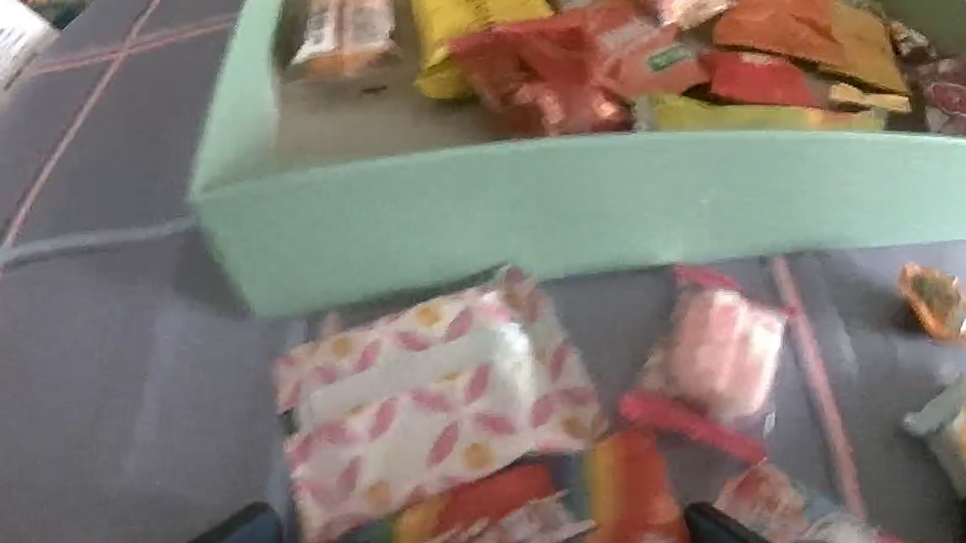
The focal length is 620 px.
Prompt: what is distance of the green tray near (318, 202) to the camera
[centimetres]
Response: 15.4 cm.

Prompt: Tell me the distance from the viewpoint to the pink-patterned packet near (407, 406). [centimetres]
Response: 16.4 cm.

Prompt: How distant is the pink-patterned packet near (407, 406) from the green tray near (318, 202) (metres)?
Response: 0.059 m.

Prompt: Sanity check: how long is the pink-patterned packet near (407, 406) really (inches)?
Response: 3.4 in.

